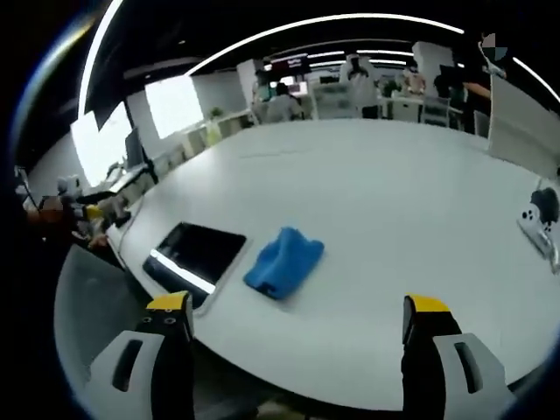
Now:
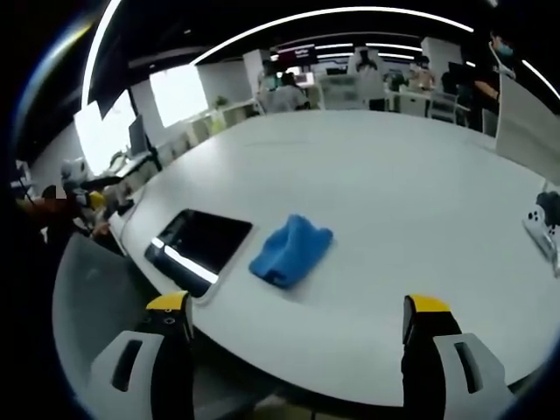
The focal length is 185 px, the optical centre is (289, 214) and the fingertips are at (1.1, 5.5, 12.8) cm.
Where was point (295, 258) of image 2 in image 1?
[287, 270]
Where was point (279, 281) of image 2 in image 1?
[272, 292]
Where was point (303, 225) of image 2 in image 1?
[295, 238]
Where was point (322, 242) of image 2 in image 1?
[313, 254]
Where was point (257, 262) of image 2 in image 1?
[251, 274]
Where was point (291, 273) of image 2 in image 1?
[284, 285]
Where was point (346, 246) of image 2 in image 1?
[338, 256]
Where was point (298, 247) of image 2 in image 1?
[290, 259]
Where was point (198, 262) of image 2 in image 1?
[195, 272]
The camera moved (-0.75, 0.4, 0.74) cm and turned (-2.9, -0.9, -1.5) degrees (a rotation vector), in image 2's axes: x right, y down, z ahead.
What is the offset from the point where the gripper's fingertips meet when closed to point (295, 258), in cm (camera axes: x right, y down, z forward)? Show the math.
Match in image 1: (287, 270)
Lens distortion: small
With the camera's turn undone = (287, 270) rotated by (2.9, 0.9, 1.5) degrees = (289, 260)
Shift in x = 289 − 295 = -6 px, too small to triangulate
Depth by eye ≈ 20.8 cm
Right of the camera ≈ 0.7 cm
Down from the camera ≈ 5.1 cm
Offset = (right, down, depth) − fingertips = (0.7, 5.1, 20.8) − (1.1, 5.5, 12.8) = (-0.4, -0.4, 8.0) cm
Between the fingers? no
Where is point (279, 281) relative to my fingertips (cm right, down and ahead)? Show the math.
Match in image 1: (272, 292)
Lens distortion: small
With the camera's turn undone = (272, 292) rotated by (2.9, 0.9, 1.5) degrees = (273, 281)
Shift in x = 273 − 279 = -6 px, too small to triangulate
Depth by eye ≈ 19.4 cm
Right of the camera ≈ -1.1 cm
Down from the camera ≈ 7.4 cm
Offset = (right, down, depth) − fingertips = (-1.1, 7.4, 19.4) − (1.1, 5.5, 12.8) = (-2.2, 1.9, 6.6) cm
Between the fingers? no
